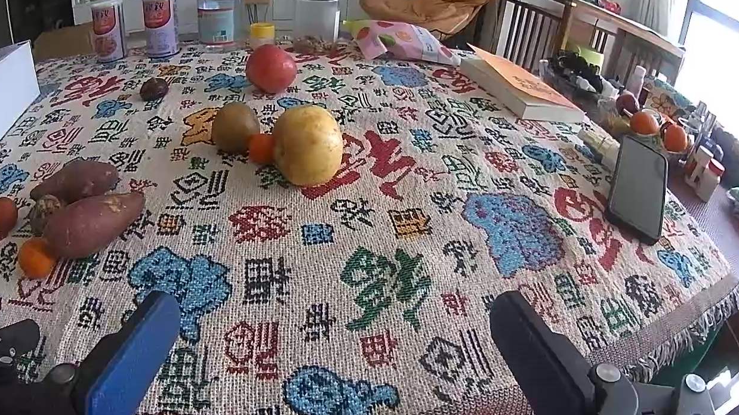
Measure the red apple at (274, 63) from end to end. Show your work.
True size ≈ 6.1 cm
Edges: (256, 89), (284, 50)
Size in pixels = √((284 − 256)² + (89 − 50)²) = 48 px
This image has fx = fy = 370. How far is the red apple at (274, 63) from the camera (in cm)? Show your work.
Distance from the camera = focal length × true size ÷ size in pixels = 370 × 6.1 ÷ 48 = 47.0 cm
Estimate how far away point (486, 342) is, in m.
0.20
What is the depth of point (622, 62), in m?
2.35
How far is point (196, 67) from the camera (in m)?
0.55
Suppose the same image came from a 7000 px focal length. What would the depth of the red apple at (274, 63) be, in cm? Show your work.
Distance from the camera = focal length × true size ÷ size in pixels = 7000 × 6.1 ÷ 48 = 889.6 cm
